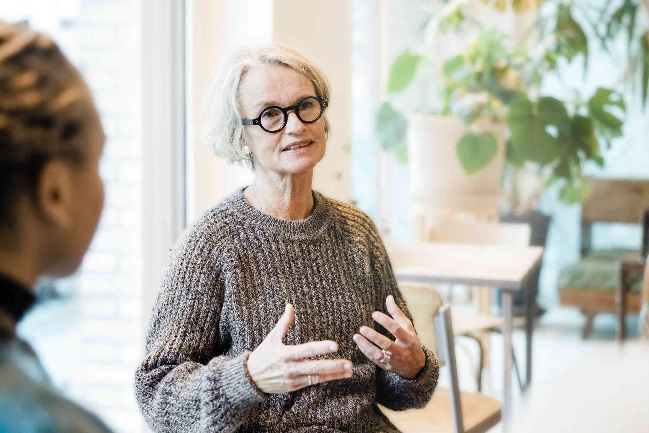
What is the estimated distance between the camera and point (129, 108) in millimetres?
2381

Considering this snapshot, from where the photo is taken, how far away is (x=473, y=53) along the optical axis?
14.0 feet

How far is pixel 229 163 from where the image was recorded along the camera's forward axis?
5.57ft

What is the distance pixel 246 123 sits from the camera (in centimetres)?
154

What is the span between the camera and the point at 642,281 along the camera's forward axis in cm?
477

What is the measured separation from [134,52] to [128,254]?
67cm

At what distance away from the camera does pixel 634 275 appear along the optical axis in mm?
4831

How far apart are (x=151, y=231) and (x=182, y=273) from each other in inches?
42.5

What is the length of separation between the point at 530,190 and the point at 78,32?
4.16m

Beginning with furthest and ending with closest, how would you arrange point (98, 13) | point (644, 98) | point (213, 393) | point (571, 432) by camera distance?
point (644, 98) > point (98, 13) > point (213, 393) > point (571, 432)

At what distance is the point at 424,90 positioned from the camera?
5759mm

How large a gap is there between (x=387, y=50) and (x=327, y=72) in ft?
8.34

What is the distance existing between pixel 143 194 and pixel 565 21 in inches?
128

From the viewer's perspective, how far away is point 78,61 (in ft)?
1.32

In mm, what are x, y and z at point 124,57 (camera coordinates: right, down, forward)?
(-661, -523, 2347)

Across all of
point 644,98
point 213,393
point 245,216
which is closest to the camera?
point 213,393

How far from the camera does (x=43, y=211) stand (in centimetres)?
37

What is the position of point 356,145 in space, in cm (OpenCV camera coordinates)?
(23, -52, 519)

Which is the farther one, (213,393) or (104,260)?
(104,260)

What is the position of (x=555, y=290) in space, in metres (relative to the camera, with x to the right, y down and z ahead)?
(1.90, 0.61, 5.85)

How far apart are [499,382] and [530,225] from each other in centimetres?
166

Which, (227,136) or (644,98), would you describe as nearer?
(227,136)
